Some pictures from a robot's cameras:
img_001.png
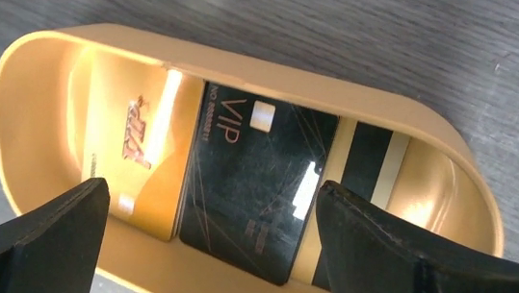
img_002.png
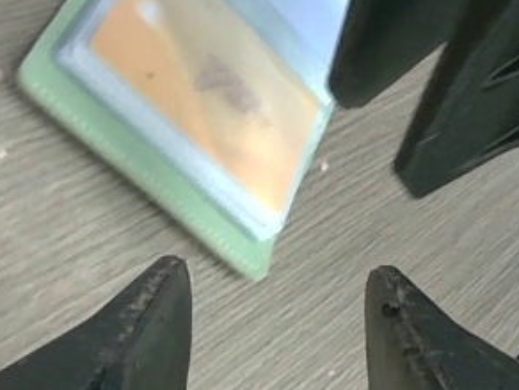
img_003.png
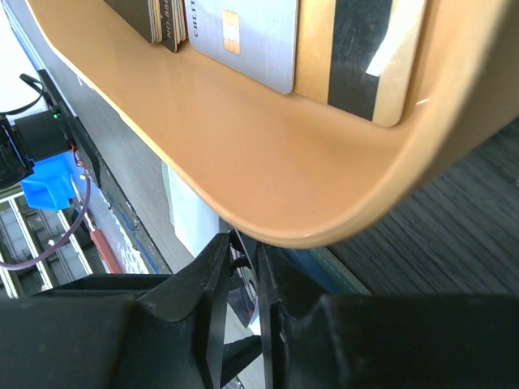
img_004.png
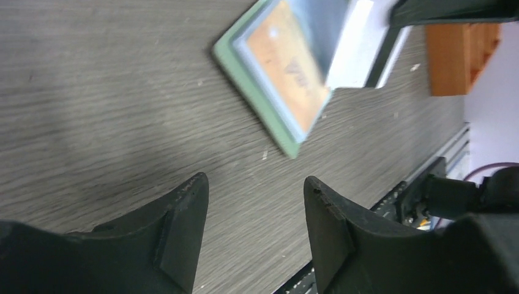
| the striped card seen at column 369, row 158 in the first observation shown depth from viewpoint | 6.2 inches. |
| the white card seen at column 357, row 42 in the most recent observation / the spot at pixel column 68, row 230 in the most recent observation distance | 8.2 inches. |
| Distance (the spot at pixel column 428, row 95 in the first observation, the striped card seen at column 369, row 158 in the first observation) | 1.2 inches. |
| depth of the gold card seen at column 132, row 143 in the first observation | 7.2 inches. |
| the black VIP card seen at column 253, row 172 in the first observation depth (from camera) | 6.8 inches. |
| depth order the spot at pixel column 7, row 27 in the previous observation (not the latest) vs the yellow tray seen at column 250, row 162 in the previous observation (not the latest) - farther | The spot at pixel column 7, row 27 in the previous observation (not the latest). |
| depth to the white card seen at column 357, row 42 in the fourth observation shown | 7.5 inches. |
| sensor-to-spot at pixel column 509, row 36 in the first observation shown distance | 5.4 inches. |
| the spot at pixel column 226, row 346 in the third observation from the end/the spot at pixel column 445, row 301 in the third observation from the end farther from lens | The spot at pixel column 445, row 301 in the third observation from the end. |
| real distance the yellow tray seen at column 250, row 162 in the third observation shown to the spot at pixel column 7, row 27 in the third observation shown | 31.0 inches. |
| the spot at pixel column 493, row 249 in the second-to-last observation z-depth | 2.9 inches. |
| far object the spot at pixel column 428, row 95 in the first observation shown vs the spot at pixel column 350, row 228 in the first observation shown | The spot at pixel column 428, row 95 in the first observation shown. |
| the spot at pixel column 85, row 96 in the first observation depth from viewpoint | 7.2 inches. |
